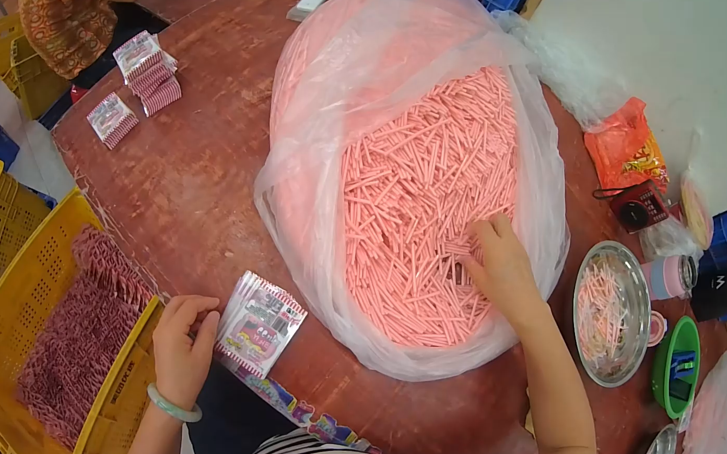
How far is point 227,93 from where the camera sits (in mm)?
472

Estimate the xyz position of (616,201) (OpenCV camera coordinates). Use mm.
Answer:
(549, -66, 534)

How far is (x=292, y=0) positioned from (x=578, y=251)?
2.609 feet

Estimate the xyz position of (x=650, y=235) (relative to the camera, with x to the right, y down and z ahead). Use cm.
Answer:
(64.7, 0.4, 50.6)

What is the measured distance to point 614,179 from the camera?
53.7 cm

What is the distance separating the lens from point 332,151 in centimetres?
33.9

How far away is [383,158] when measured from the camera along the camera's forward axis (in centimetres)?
38.6

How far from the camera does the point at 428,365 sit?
1.102 ft

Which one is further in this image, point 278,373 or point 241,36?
point 241,36

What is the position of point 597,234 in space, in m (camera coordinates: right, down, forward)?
(0.469, 0.006, 0.518)

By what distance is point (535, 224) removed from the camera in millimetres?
406

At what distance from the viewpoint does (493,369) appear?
1.313 ft

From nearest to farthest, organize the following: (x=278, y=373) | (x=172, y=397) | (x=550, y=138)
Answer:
(x=172, y=397), (x=278, y=373), (x=550, y=138)

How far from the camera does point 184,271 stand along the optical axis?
0.377 meters

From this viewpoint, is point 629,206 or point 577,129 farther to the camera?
point 577,129

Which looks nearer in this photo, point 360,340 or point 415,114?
point 360,340

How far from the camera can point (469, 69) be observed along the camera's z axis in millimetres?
415

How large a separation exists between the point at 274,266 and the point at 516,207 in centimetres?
35.3

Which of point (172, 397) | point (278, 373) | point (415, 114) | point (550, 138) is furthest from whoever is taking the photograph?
point (550, 138)

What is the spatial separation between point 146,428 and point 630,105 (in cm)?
100.5

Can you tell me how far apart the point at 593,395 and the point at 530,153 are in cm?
45.2

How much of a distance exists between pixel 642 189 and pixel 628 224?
94 mm

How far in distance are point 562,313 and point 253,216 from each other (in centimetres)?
49.6
